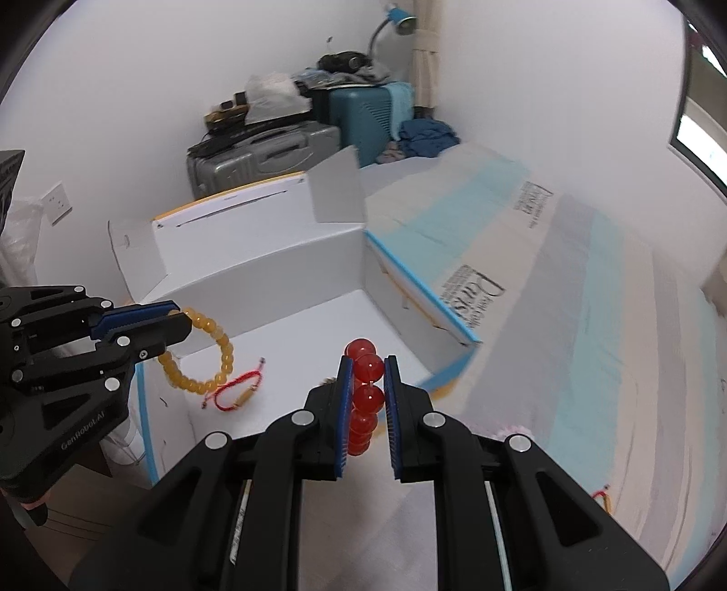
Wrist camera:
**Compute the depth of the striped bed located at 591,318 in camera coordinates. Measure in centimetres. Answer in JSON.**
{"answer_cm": 46.9}

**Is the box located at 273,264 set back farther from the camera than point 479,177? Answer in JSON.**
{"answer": false}

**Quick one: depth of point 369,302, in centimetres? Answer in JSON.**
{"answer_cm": 45.1}

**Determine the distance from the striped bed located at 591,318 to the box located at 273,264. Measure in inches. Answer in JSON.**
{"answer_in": 24.6}

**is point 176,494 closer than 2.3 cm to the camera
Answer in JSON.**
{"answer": false}

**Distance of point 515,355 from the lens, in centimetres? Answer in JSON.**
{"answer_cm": 40.3}

